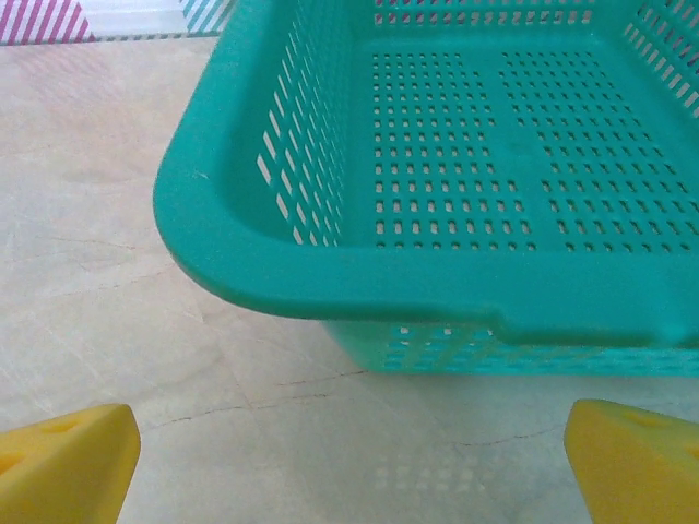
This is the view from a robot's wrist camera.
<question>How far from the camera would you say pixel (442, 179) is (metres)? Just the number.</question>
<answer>0.239</answer>
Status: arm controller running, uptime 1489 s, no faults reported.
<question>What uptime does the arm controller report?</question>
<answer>The arm controller reports an uptime of 1489 s.</answer>
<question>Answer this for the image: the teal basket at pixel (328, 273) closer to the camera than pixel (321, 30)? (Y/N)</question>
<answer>Y.</answer>
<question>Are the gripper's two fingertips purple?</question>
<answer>No, the gripper's fingertips are yellow.</answer>
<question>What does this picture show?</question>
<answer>An empty teal plastic basket with slotted sides sits on a pale, veined surface in front of an open gripper, with striped material at the back.</answer>
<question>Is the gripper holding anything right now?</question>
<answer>No, the gripper is open and nothing is between its fingers.</answer>
